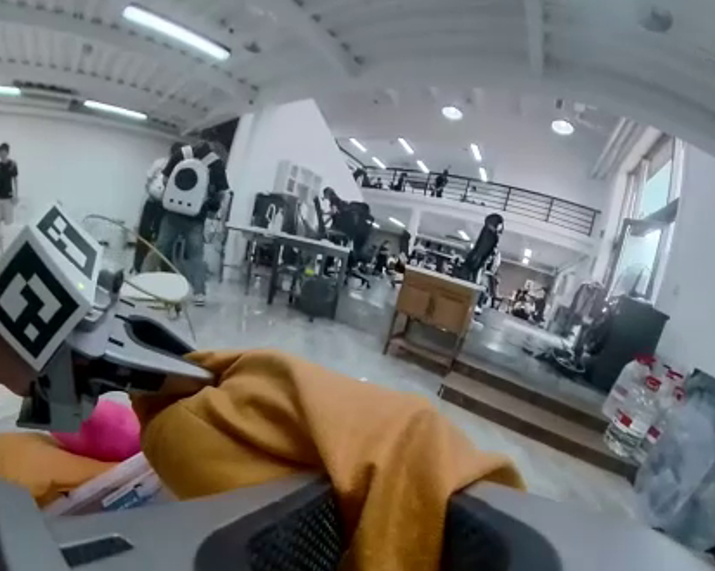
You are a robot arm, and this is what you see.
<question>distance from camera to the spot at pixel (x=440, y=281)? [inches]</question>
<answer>Roughly 76.8 inches.</answer>
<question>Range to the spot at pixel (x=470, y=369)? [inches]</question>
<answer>71.4 inches, roughly.</answer>
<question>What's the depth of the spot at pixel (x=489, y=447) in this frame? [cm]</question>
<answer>It's roughly 112.9 centimeters from the lens.</answer>
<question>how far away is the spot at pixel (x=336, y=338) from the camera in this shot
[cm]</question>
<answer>Around 235.8 centimeters.</answer>
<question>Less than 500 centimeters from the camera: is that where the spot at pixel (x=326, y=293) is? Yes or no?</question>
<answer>yes</answer>
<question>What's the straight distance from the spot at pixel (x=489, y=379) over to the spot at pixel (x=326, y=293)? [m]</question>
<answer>Just about 1.888 meters.</answer>
